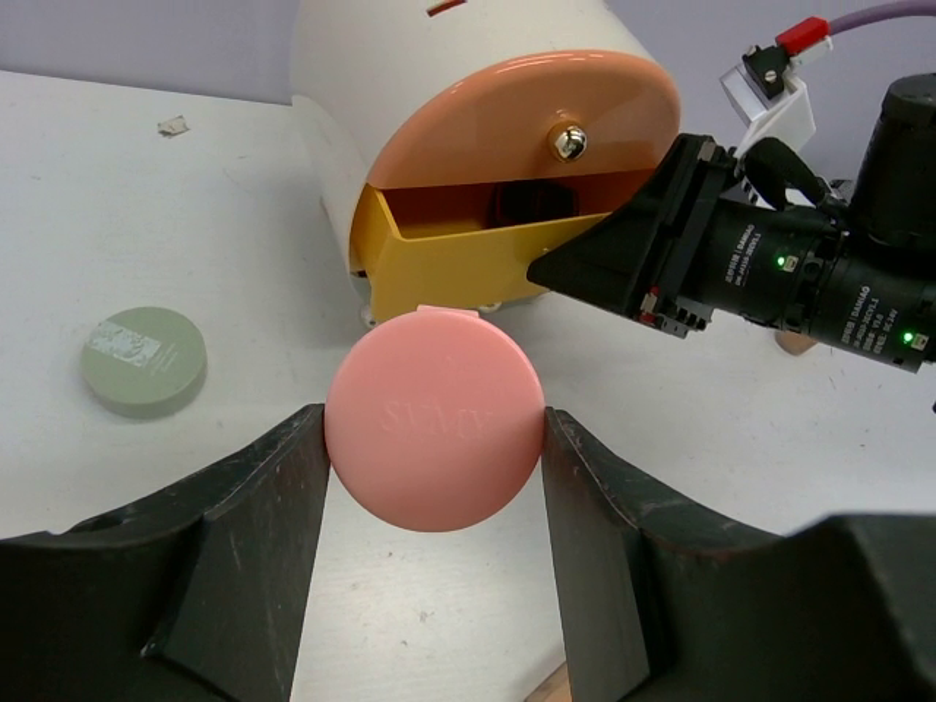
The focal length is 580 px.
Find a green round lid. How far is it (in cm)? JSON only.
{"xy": [144, 360], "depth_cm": 38.3}
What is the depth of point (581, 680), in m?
0.100
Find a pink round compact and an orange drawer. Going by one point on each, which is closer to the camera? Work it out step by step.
Pink round compact: at (433, 439), depth ≈ 14.0 cm
Orange drawer: at (512, 125), depth ≈ 30.4 cm
Compare the depths: 14.0 < 30.4
Closer to the camera: pink round compact
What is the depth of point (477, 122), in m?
0.295
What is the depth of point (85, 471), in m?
0.364
